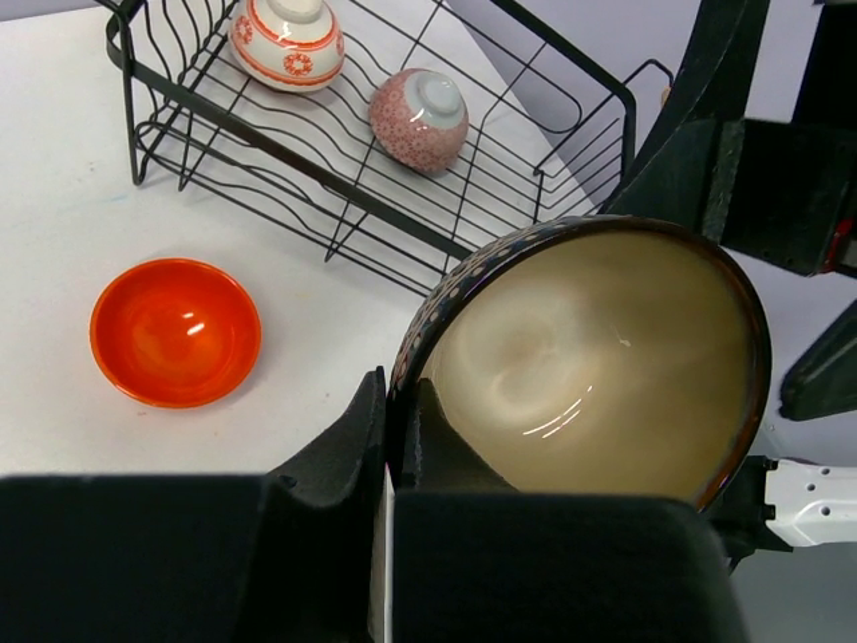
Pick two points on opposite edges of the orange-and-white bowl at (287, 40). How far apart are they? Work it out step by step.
Real size ≈ 10.4 cm
Opposite edges: (232, 47), (343, 47)
Apparent size = 343 − 232 = 111 px
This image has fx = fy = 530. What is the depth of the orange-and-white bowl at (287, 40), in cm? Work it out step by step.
Distance = focal length × real size / apparent size = 530 × 10.4 / 111 = 49.7 cm
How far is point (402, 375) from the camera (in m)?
0.125
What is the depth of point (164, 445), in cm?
39.4
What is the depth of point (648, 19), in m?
0.608
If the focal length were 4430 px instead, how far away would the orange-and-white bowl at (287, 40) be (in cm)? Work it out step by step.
Distance = focal length × real size / apparent size = 4430 × 10.4 / 111 = 415.1 cm
